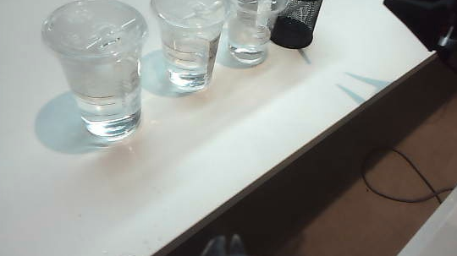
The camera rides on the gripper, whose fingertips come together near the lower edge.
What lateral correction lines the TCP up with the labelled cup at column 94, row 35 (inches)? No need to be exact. Left 6 inches.
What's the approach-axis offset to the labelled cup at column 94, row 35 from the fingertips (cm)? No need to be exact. 29 centimeters.
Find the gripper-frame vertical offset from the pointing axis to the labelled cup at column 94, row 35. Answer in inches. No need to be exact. Down 2 inches.
